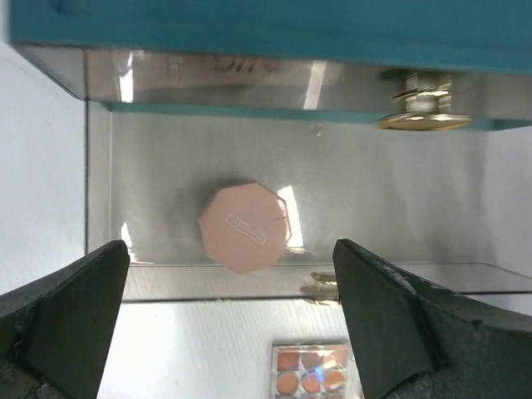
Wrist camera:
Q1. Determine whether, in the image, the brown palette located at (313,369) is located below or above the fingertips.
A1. Below.

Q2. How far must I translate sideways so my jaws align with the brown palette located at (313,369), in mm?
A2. 68 mm to the right.

